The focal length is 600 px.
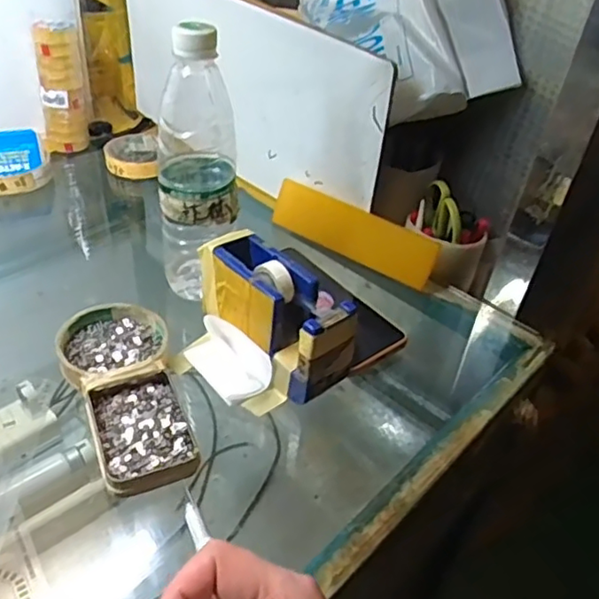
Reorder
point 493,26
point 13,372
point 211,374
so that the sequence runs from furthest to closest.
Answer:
point 13,372 > point 493,26 > point 211,374

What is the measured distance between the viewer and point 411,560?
1.123 metres

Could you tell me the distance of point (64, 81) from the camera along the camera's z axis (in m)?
0.721

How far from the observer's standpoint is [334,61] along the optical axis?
55.9 centimetres

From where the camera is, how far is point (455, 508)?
117.0cm

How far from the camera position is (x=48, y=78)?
71.4cm

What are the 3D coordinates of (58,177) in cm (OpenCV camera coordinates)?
(-32.3, -16.3, 80.7)

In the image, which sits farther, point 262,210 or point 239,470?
point 262,210

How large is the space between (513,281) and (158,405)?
0.337m

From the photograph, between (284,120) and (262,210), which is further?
(262,210)

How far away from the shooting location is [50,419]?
604mm

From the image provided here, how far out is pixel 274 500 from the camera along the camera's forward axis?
601 millimetres

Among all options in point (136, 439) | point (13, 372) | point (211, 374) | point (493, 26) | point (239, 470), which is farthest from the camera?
point (13, 372)

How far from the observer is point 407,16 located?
573 millimetres

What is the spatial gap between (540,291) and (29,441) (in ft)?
1.725

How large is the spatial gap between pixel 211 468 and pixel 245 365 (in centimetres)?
18.7

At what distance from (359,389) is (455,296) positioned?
17.3 cm

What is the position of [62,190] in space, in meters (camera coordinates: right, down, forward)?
(-0.319, -0.147, 0.810)

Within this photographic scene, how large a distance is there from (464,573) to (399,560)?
0.444 feet

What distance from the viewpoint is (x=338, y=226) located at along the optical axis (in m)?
0.630

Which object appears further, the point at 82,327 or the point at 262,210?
the point at 262,210

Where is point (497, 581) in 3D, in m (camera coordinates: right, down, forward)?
(0.379, 0.539, 1.150)

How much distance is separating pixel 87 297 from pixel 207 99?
17.54 inches
